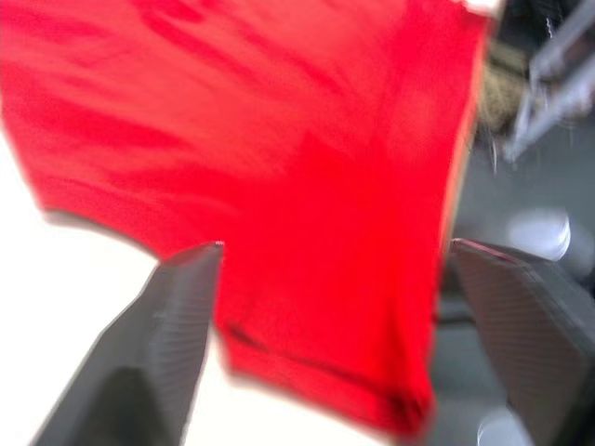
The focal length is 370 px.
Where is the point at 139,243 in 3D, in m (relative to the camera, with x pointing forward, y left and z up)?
(0.182, 0.078, -0.011)

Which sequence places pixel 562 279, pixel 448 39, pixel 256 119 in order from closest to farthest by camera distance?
pixel 562 279, pixel 256 119, pixel 448 39

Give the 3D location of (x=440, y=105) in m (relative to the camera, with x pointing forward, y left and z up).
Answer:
(0.292, -0.118, 0.094)

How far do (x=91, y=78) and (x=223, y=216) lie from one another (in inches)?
4.90

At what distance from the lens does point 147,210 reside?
0.631 ft

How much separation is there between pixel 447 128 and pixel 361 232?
0.129m

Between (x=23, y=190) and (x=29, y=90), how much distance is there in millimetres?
69

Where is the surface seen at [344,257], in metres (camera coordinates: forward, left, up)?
(0.202, -0.028, -0.020)

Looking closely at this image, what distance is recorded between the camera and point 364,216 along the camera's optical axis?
0.219m

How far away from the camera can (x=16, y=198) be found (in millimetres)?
181

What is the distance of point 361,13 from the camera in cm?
33.9

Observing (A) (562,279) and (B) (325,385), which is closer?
(A) (562,279)

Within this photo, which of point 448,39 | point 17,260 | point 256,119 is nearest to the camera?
point 17,260

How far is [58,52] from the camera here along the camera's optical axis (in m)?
0.231

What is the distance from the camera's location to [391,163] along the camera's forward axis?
246 mm

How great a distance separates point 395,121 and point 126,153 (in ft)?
0.611

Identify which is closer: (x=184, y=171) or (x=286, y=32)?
(x=184, y=171)

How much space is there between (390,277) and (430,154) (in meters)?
0.107

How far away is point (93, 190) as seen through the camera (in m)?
0.191

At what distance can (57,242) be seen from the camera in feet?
0.571

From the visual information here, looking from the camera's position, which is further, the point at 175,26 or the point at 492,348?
the point at 175,26

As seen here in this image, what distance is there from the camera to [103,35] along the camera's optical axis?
0.251 m

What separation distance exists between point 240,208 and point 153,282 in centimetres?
13.2
